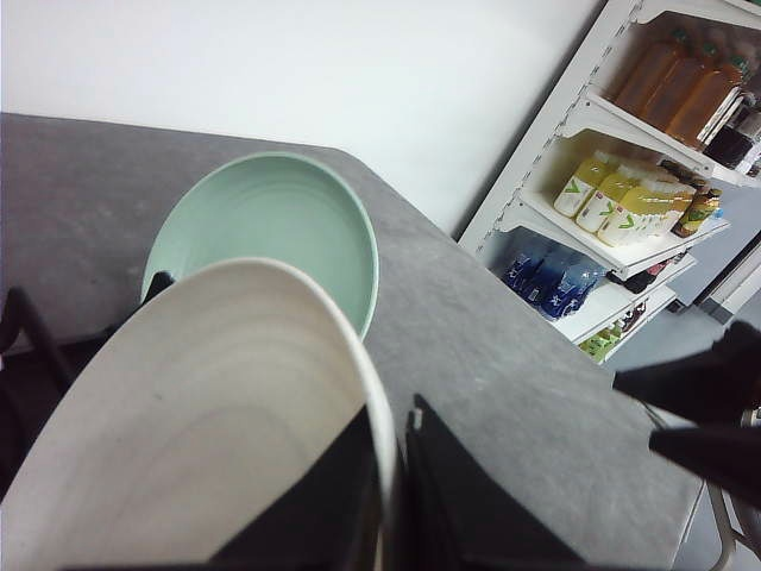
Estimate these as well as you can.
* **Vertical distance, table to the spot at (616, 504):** 0.0 cm.
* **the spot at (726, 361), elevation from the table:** 25.1 cm.
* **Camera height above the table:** 33.2 cm.
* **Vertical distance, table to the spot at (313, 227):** 14.8 cm.
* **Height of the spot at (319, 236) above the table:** 14.6 cm.
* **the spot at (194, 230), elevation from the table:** 8.8 cm.
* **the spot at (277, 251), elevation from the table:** 11.7 cm.
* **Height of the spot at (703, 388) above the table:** 23.4 cm.
